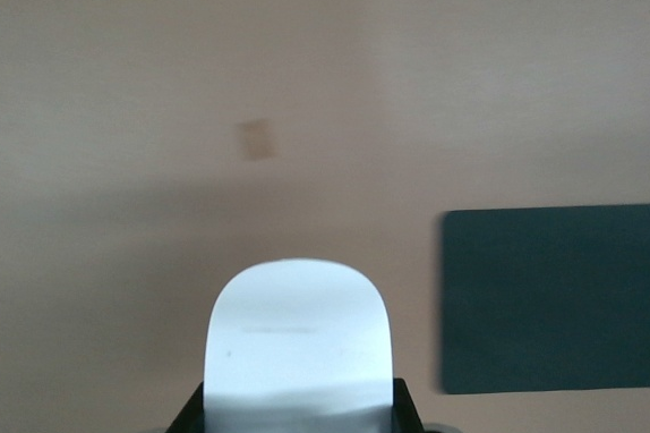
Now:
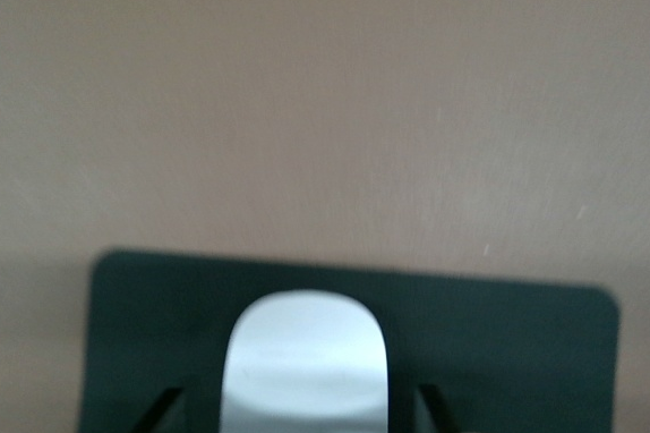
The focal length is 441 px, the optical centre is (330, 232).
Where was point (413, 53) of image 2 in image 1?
[603, 89]
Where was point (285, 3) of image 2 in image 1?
[538, 70]
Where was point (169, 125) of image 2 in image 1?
[481, 141]
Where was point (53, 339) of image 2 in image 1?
[430, 253]
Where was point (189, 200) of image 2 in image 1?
[493, 177]
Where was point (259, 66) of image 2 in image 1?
[525, 105]
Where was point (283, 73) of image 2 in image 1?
[538, 107]
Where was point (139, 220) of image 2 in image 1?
[469, 190]
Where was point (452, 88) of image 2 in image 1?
[622, 105]
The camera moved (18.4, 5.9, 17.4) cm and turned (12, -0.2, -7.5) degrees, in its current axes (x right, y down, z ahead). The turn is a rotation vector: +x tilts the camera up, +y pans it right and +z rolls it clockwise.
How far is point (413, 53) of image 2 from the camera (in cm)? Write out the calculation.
Match in image 1: (603, 89)
Lens distortion: small
Without the rotation = (603, 89) rotated by (-12, 0.2, 7.5) degrees = (605, 221)
Parallax in x = 605 − 413 = 192 px
Pixels from centre = 605 − 330 = 275 px
Depth = (focal length × move right − pixels from centre × move ahead) / parallax = (441 × 18.4 − 275 × 17.4) / 192 = (8114.4 − 4785) / 192 = 3329.4 / 192 = 17.3 cm
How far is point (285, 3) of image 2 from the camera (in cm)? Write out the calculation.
Match in image 1: (538, 70)
Lens distortion: small
Without the rotation = (538, 70) rotated by (-12, 0.2, 7.5) degrees = (543, 195)
Parallax in x = 543 − 285 = 258 px
Pixels from centre = 543 − 330 = 213 px
Depth = (focal length × move right − pixels from centre × move ahead) / parallax = (441 × 18.4 − 213 × 17.4) / 258 = (8114.4 − 3706.2) / 258 = 4408.2 / 258 = 17.1 cm
